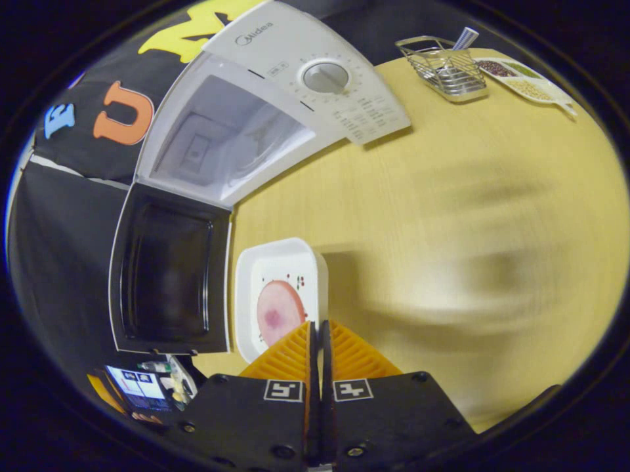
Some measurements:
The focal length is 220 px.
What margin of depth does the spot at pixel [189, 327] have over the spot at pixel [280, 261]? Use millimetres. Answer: 103 mm
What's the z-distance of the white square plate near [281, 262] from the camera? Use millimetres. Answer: 213 mm
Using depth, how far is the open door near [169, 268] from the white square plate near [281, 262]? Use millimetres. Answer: 269 mm
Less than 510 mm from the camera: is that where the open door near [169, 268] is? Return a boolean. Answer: true
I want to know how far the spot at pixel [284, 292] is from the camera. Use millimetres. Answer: 192 mm
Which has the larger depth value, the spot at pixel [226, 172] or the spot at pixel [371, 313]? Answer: the spot at pixel [226, 172]
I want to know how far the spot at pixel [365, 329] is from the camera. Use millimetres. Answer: 203 mm
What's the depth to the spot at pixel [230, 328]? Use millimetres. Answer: 371 mm
